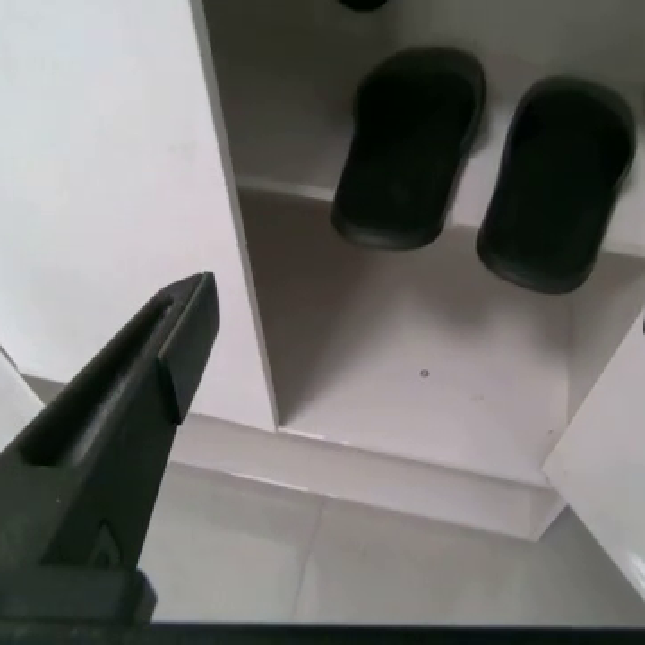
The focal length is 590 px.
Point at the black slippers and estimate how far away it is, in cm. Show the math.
Location: (404, 146)
Endpoints: (354, 136), (466, 159)
Size in the image = sqrt((466 - 354)**2 + (159 - 136)**2) = 114 px
Real size ~ 7.7 cm
Depth = focal length * real size / size in the image = 590 * 7.7 / 114 = 39.9 cm
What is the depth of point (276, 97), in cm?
44.2
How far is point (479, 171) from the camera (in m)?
0.408
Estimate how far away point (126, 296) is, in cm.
41.3
